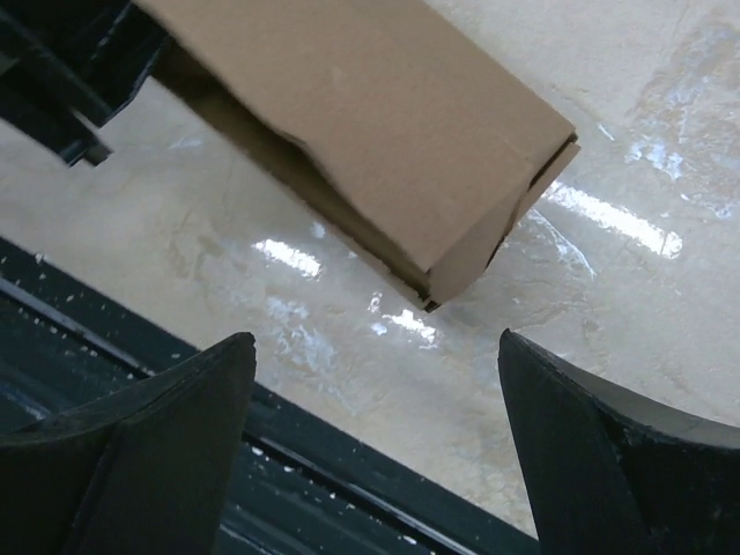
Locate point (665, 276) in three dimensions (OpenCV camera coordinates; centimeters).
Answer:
(15.5, -0.4, 24.4)

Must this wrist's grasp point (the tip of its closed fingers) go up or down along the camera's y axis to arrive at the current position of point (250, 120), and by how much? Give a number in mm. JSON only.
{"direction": "up", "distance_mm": 94}

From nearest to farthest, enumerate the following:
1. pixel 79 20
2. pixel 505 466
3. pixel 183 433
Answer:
1. pixel 183 433
2. pixel 79 20
3. pixel 505 466

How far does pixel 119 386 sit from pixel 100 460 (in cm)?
28.7

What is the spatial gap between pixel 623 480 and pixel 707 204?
22.4 cm

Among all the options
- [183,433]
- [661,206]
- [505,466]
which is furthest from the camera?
[505,466]

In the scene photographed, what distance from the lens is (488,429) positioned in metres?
0.273

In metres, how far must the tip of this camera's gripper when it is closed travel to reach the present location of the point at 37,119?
0.142

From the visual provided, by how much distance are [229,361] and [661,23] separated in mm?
262

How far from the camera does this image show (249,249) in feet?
0.937

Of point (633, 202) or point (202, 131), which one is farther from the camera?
point (202, 131)

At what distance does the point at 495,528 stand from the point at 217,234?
254mm

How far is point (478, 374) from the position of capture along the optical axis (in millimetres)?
270

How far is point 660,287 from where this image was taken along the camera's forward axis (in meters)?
0.245

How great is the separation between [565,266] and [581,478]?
0.606 feet

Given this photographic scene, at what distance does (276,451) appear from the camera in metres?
0.299

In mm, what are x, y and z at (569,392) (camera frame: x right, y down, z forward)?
(38, 22, 91)

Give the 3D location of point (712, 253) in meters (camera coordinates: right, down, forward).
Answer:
(0.177, -0.016, 0.238)

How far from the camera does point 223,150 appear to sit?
280 mm

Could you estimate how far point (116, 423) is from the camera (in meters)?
0.073

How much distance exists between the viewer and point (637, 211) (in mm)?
242

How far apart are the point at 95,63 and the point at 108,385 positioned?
8.76 inches

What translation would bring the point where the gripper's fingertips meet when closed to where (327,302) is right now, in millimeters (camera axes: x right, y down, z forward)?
(-30, -7, 131)

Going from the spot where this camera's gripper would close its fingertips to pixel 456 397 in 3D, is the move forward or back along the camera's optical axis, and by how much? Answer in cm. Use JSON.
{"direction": "forward", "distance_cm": 12.5}

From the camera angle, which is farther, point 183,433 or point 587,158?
point 587,158

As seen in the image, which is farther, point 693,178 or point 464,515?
point 464,515

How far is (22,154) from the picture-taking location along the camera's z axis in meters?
0.307
